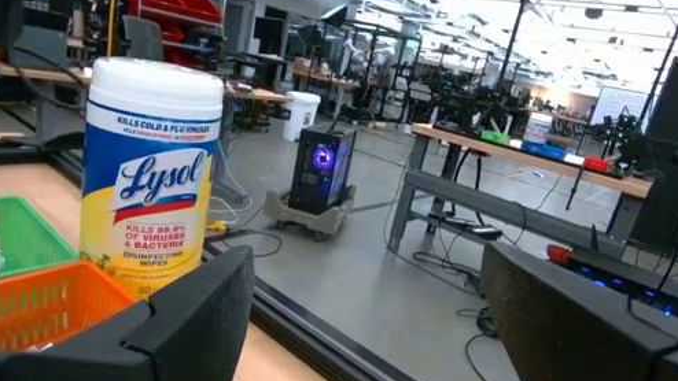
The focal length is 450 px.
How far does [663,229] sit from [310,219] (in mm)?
1793

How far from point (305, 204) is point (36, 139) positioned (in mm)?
1960

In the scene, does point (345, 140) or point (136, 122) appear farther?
point (345, 140)

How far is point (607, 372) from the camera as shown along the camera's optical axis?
0.067m

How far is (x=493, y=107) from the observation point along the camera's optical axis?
2191mm

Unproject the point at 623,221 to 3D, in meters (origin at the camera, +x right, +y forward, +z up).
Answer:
(1.276, 2.031, -0.138)

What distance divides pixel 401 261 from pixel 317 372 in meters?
2.181

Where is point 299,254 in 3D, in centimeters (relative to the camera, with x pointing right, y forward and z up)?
(-21.0, 236.0, -33.7)

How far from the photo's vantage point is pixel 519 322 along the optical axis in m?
0.090

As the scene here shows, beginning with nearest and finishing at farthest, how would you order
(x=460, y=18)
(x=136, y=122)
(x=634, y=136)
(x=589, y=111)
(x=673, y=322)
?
(x=673, y=322), (x=136, y=122), (x=634, y=136), (x=589, y=111), (x=460, y=18)

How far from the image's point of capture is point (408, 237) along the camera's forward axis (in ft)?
9.487

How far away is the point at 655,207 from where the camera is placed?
7.295 ft

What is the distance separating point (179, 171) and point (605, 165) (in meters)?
2.204

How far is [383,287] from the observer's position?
220.0 centimetres

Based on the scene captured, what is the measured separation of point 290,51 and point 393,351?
3887mm

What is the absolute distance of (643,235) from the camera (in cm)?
224.9

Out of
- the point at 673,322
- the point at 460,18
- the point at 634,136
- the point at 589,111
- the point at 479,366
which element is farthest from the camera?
the point at 460,18

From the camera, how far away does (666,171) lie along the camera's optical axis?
220.4 cm

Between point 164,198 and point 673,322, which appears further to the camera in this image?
point 164,198

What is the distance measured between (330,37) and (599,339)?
508.1 centimetres

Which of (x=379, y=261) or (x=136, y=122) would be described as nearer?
(x=136, y=122)

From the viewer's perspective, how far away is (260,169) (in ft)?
11.871

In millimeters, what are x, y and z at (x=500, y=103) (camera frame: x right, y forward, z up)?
(784, 2192, 426)
